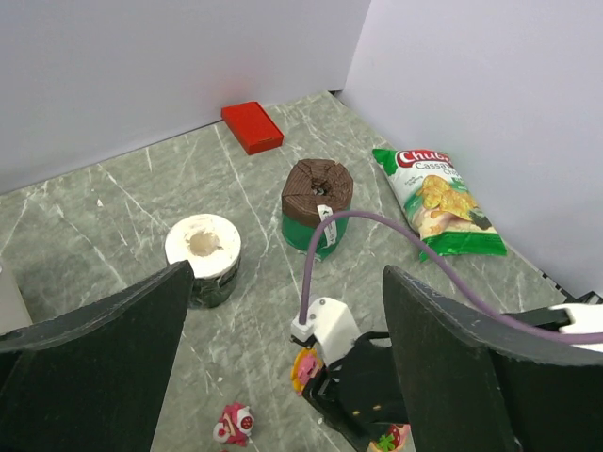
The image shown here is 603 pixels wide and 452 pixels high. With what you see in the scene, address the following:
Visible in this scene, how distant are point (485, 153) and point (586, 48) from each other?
0.766ft

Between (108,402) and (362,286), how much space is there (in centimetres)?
55.3

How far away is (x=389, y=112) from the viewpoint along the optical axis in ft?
2.919

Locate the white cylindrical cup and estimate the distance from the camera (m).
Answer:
(203, 254), 0.478 m

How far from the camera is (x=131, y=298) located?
10.4cm

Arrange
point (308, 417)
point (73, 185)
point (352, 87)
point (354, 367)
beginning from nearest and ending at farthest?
point (354, 367) < point (308, 417) < point (73, 185) < point (352, 87)

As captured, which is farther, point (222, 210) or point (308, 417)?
point (222, 210)

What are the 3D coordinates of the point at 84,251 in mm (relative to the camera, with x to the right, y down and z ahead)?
(-331, 36, 561)

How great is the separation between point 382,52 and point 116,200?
2.109ft

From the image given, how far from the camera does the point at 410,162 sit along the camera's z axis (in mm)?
713

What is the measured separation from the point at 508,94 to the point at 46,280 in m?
0.819

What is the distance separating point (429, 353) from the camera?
9.4cm

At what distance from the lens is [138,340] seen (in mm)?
104

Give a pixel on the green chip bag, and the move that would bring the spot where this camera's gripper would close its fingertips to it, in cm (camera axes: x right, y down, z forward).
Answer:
(438, 198), offset (25.0, -7.1, 50.0)

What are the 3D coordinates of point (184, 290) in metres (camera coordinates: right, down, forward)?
(-0.045, 0.024, 0.144)

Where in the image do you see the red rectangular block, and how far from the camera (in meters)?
[252,126], 0.768 meters

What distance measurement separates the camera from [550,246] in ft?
2.375

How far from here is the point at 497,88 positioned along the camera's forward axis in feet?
2.213

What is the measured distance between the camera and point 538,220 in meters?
0.721

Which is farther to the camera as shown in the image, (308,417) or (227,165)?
(227,165)
